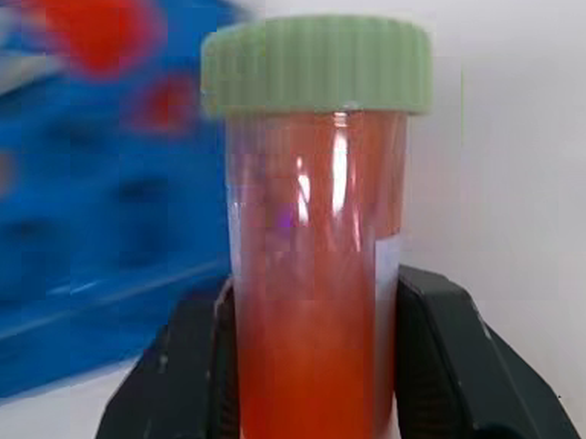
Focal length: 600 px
Tell me how far into the scene point (x=247, y=319) sits, measured from the camera. Roughly is fine. Use a full sentence. -> Point (x=247, y=319) lies at roughly 90 mm from the camera.
Tell me how far into the scene point (x=417, y=357) sits, measured from the camera. Roughly is fine. Use a full sentence. -> Point (x=417, y=357) lies at roughly 85 mm from the camera.
Tell me how far into the scene point (x=464, y=427) sits, measured from the camera. Roughly is fine. Use a full sentence. -> Point (x=464, y=427) lies at roughly 66 mm from the camera.
